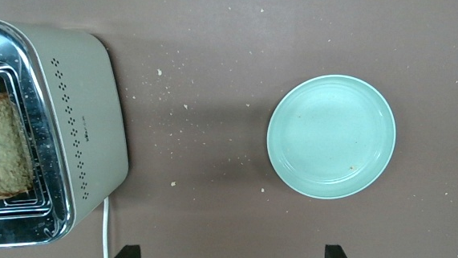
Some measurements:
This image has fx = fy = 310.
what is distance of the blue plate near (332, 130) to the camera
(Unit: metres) 0.496 metres.
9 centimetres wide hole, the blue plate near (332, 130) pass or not No.
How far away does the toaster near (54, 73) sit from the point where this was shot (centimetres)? 33.0 centimetres.
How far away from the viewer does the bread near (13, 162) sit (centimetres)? 32.3 centimetres.
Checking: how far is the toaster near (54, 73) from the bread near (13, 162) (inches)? 4.0 inches.
